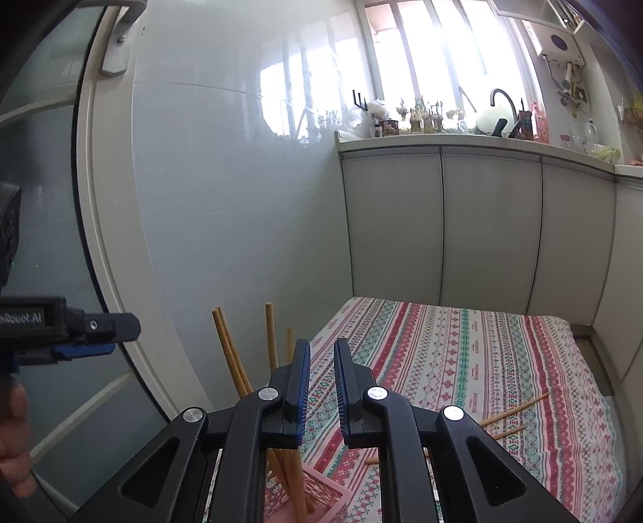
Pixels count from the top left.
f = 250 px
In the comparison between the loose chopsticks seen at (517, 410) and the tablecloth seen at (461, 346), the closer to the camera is the loose chopsticks.
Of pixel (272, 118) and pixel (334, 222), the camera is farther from pixel (334, 222).
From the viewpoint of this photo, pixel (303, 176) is 0.732 meters away.
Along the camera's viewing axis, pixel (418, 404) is 0.318 meters out.
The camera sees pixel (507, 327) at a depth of 0.429 meters.
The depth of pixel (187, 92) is 0.340 meters.
